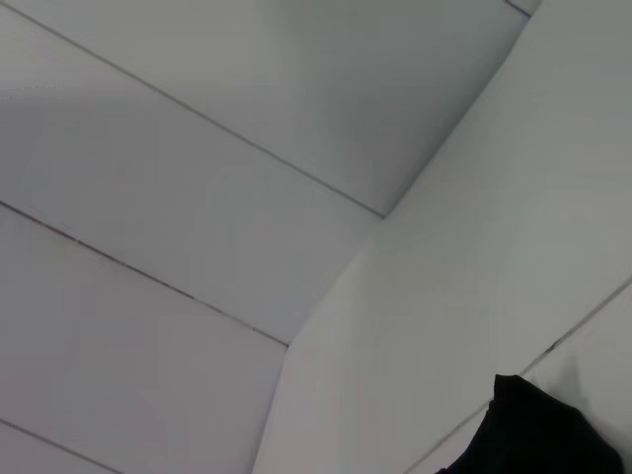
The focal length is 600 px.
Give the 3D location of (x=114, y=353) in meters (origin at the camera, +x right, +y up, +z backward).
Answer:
(-0.377, -0.208, -1.093)

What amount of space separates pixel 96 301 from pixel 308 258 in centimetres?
40.8

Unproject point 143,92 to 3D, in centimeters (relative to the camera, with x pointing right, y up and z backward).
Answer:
(-29.8, 24.5, -100.7)

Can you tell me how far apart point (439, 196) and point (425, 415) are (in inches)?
15.01

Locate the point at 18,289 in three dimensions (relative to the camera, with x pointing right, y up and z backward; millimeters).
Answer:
(-542, -91, -1078)

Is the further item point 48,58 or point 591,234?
point 48,58

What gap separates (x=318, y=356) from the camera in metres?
1.037

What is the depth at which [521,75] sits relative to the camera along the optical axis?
810 millimetres

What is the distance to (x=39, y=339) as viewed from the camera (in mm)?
1043

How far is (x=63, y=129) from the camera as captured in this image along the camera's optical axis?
1057mm

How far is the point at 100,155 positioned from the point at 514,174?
740mm

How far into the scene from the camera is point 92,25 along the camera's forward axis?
37.74 inches

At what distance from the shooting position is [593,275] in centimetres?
44.2

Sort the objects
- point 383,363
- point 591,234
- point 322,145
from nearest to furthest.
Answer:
1. point 591,234
2. point 383,363
3. point 322,145

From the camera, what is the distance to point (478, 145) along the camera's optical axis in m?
0.827

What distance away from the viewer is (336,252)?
1.135 m

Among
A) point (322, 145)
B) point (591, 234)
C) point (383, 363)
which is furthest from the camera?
point (322, 145)

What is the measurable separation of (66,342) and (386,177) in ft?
2.076

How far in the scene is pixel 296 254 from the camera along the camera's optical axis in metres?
1.149

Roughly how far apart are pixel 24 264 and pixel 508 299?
35.99 inches

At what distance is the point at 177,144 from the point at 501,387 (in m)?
0.775

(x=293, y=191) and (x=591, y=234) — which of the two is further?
(x=293, y=191)
